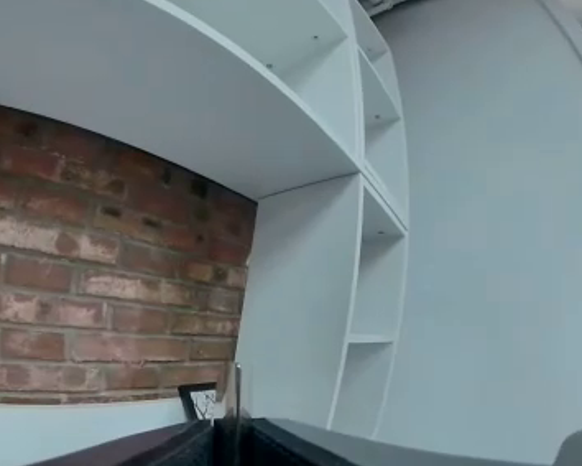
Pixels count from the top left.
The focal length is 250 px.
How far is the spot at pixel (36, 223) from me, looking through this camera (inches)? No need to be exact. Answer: That's 11 inches.
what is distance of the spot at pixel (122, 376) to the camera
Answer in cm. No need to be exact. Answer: The depth is 33 centimetres.
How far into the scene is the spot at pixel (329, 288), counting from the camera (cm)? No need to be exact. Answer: 38 centimetres.
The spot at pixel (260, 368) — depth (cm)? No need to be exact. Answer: That's 40 centimetres.
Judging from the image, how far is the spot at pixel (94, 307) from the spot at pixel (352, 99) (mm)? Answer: Approximately 575 millimetres.
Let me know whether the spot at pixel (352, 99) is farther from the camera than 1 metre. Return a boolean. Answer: False
